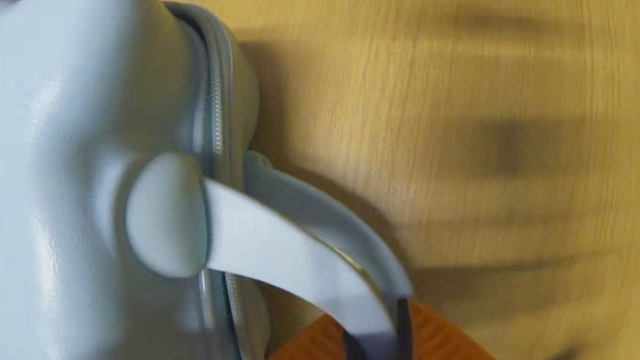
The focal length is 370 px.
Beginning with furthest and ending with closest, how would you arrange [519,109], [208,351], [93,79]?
1. [519,109]
2. [208,351]
3. [93,79]

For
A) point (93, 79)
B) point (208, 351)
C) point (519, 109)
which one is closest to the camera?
point (93, 79)

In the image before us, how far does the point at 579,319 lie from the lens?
0.530 ft

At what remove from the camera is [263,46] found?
19.6cm

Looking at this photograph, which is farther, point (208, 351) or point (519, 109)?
point (519, 109)

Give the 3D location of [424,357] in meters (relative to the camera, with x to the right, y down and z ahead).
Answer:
(0.030, 0.065, 0.100)

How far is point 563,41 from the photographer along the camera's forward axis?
166 mm

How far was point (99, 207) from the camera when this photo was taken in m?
0.091

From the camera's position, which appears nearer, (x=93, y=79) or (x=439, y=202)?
(x=93, y=79)

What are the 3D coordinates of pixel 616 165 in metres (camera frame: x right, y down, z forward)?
(0.170, -0.007, 0.160)

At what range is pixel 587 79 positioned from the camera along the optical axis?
164mm

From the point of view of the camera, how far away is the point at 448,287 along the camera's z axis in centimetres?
17.7

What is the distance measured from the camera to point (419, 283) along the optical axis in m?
0.180

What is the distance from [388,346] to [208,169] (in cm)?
9.5

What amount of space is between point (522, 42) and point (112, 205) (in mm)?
214

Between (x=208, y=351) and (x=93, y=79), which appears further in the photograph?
(x=208, y=351)

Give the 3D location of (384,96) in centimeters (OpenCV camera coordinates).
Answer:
(3.3, -5.0, 18.4)

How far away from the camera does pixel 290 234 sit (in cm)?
10.9

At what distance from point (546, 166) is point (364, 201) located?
0.332 ft

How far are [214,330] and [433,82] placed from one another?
0.557 feet

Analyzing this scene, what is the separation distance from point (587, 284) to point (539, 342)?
0.049 m

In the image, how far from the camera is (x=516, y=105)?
0.172 meters

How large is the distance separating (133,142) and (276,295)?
124 mm
